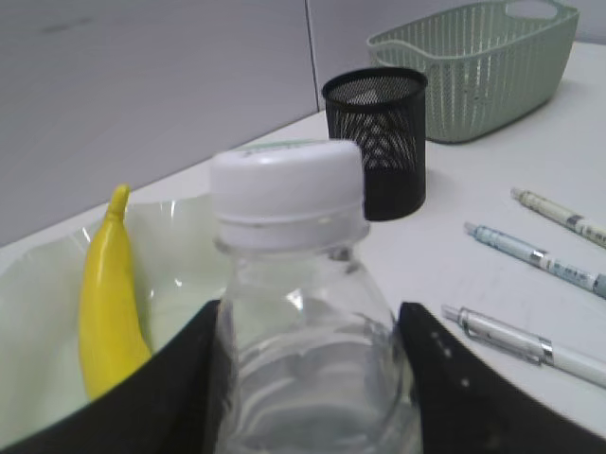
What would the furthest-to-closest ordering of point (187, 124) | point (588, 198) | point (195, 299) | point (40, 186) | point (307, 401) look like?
point (187, 124), point (40, 186), point (588, 198), point (195, 299), point (307, 401)

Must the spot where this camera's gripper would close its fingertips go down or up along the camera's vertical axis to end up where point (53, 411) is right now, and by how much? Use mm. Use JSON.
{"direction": "down", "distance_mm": 79}

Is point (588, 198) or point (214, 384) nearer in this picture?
point (214, 384)

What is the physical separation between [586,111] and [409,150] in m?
0.260

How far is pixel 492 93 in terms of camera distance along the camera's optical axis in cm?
44.2

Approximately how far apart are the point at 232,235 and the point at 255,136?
47.7 centimetres

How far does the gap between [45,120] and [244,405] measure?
1.342ft

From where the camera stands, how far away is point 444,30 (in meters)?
0.567

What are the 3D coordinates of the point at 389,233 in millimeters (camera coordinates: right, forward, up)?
(68, 367, -19)

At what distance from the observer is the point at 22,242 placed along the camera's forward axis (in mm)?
441

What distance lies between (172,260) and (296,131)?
0.268 meters

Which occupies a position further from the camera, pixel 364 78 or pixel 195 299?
pixel 364 78

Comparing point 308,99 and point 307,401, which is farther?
point 308,99

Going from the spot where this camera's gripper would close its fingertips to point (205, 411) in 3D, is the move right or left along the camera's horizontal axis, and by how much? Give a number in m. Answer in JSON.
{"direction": "left", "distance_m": 0.022}

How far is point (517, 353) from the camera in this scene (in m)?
0.257

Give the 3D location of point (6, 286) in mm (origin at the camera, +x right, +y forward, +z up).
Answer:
(-186, 294, -48)

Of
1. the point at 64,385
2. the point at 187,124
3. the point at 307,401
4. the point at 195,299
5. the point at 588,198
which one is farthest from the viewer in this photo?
the point at 187,124

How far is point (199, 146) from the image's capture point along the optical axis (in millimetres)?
519

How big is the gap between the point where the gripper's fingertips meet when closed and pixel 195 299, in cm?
22.8

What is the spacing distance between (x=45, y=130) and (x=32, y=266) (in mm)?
167

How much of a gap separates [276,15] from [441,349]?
1.600 ft

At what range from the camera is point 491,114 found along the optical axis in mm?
457

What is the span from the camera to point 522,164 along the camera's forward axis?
422 millimetres

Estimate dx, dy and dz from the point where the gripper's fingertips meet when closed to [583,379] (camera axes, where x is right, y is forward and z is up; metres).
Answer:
(0.141, 0.121, -0.052)

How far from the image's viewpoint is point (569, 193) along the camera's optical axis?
1.227ft

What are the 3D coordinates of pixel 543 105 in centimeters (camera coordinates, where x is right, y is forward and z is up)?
(26.4, 51.4, 11.4)

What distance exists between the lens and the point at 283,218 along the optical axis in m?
0.088
